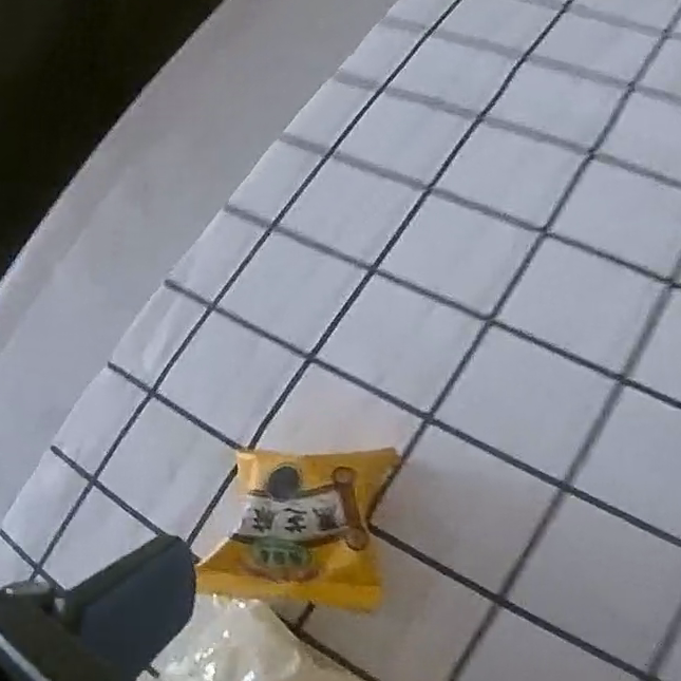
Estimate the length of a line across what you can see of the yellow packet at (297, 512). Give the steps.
Actual span ~ 4.0 cm
Opposite edges: (288, 597), (304, 455)
Span in the image = sqrt((304 - 288)**2 + (597 - 455)**2) = 143 px
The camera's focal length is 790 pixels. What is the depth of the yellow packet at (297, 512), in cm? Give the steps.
Distance = focal length * actual span / span in the image = 790 * 4.0 / 143 = 22.1 cm
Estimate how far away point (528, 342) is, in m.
0.25
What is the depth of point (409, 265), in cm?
26.7
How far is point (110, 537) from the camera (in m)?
0.24
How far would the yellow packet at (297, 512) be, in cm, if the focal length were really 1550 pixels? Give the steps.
Distance = focal length * actual span / span in the image = 1550 * 4.0 / 143 = 43.4 cm
